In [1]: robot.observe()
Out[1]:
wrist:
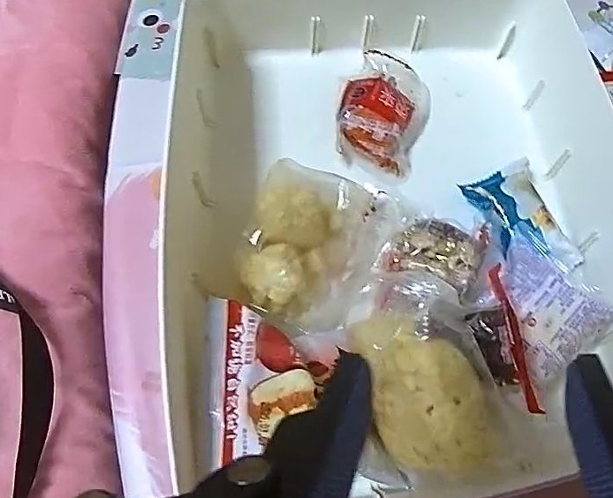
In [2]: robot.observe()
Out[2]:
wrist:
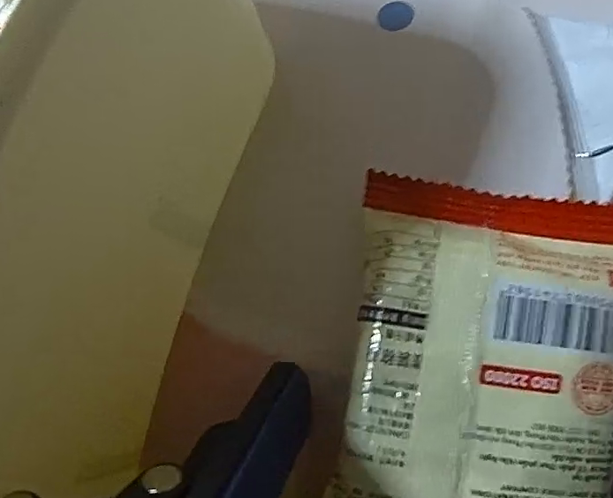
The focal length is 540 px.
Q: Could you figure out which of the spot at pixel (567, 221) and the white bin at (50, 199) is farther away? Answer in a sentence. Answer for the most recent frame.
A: It would be the spot at pixel (567, 221).
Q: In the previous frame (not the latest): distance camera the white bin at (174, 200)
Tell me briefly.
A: Roughly 25.6 cm from the viewpoint.
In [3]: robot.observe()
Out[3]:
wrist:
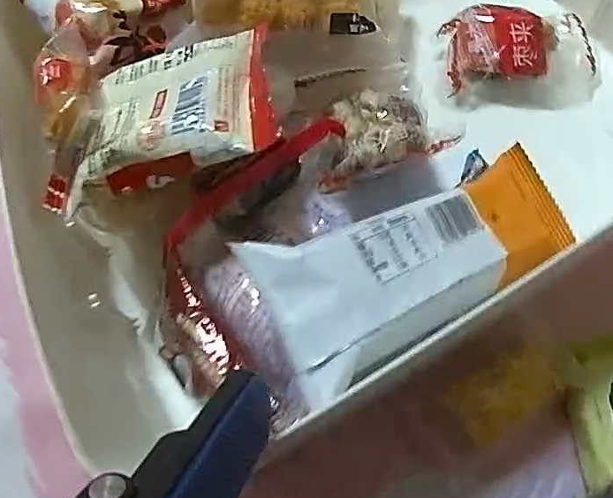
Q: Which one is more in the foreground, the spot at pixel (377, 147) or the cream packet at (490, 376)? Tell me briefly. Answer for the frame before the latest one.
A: The cream packet at (490, 376).
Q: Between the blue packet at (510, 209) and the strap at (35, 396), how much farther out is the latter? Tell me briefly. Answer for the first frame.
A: Estimated 8.7 cm.
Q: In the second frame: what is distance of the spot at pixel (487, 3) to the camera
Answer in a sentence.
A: It's about 13.5 cm away.
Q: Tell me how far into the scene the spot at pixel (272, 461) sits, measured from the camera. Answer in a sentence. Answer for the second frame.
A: The camera is 9.7 cm from the spot at pixel (272, 461).
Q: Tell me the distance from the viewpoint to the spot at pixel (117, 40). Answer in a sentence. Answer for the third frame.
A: I'd say 21.6 cm.
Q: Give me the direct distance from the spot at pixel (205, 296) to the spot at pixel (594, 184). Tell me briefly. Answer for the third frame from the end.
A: About 23.3 cm.
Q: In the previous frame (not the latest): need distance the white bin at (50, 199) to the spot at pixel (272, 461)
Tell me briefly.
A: Best guess: 6.0 cm.
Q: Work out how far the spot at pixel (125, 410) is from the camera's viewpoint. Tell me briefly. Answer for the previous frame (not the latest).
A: Looks like 12.3 cm.
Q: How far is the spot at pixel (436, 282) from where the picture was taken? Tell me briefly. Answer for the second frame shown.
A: 11.0 cm from the camera.
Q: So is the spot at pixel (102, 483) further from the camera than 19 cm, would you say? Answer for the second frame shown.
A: No
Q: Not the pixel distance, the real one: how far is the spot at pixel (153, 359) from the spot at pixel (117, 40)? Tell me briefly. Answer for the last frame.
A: 13.4 cm or so.
